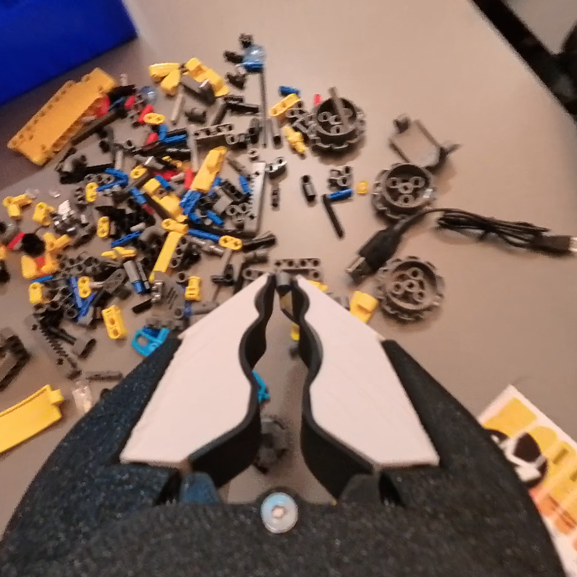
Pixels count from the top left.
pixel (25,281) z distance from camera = 9.2 inches
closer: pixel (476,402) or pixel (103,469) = pixel (103,469)
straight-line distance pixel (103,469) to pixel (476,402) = 7.6 inches
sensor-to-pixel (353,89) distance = 9.6 inches
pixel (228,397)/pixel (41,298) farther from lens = pixel (41,298)
